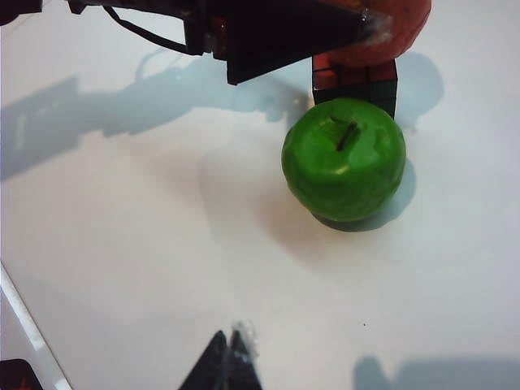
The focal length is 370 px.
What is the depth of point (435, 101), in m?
0.296
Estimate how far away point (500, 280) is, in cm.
22.9
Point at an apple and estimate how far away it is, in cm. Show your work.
Location: (344, 152)
Edge pixels: (301, 202), (388, 115)
Apparent span = sqrt((388 - 301)^2 + (202 - 115)^2) = 123 px
Actual span: about 7.6 cm
Distance from the camera = focal length * actual span / apparent span = 370 * 7.6 / 123 = 22.9 cm
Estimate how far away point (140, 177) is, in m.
0.340
